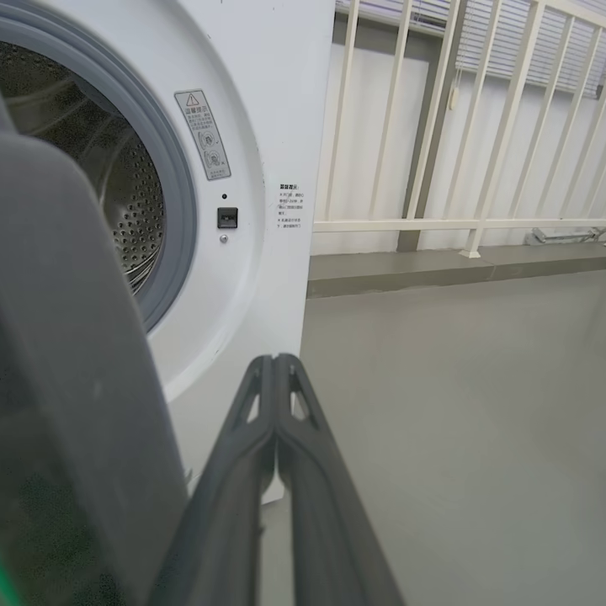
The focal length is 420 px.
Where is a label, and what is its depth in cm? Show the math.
Position in the image: (192, 98)
Endpoints: (188, 91), (222, 178)
Size in pixels = sqrt((222 - 188)^2 + (178 - 91)^2) = 93 px
Real size ≈ 8.1 cm
Distance from the camera = focal length * real size / size in pixels = 420 * 8.1 / 93 = 36.6 cm
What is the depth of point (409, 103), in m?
1.316
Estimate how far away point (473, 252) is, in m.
1.579
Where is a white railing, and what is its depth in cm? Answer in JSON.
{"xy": [581, 199], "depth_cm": 167.0}
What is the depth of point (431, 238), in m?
1.672
